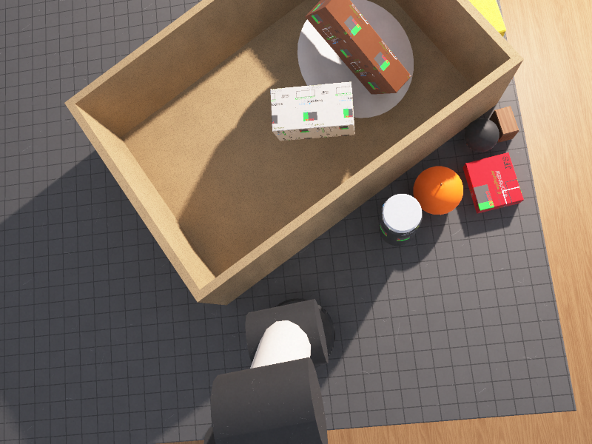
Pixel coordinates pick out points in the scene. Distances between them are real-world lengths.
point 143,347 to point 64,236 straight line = 10.4 inches.
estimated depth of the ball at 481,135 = 35.5 inches.
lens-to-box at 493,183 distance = 35.9 inches.
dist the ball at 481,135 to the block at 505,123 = 1.9 inches.
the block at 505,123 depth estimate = 35.8 inches.
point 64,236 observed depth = 40.3 inches.
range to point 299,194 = 38.4 inches.
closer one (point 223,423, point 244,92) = Point 223,423.
